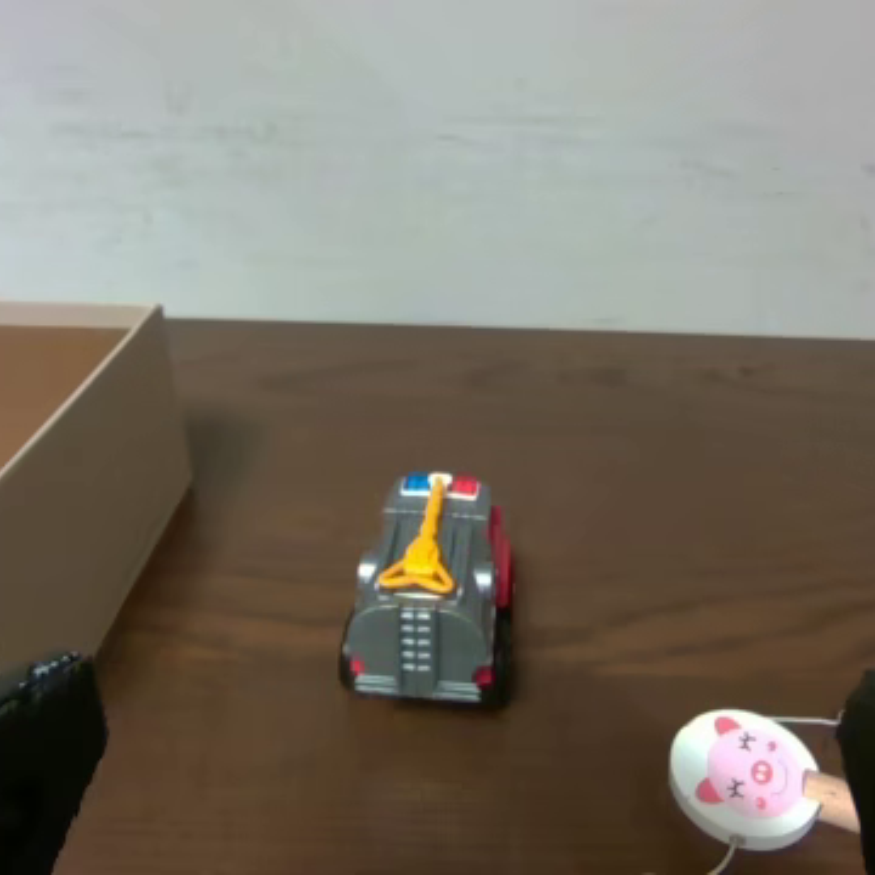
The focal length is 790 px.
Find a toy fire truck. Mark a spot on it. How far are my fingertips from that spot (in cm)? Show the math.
Where the fingertips would meet: pixel (462, 724), depth ~ 9.5 cm
Toy fire truck: pixel (431, 621), depth ~ 27.7 cm
Ahead = object depth - fingertip depth = 27.7 - 9.5 = 18.2 cm
Right of the fingertips ~ -1.1 cm
Down from the fingertips ~ 3.1 cm
Distance = sqrt(ahead**2 + right**2 + down**2) = sqrt(18.2**2 + (-1.1)**2 + 3.1**2) = 18.5 cm
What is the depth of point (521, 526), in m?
0.404
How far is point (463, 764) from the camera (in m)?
0.282
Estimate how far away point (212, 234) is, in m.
0.589
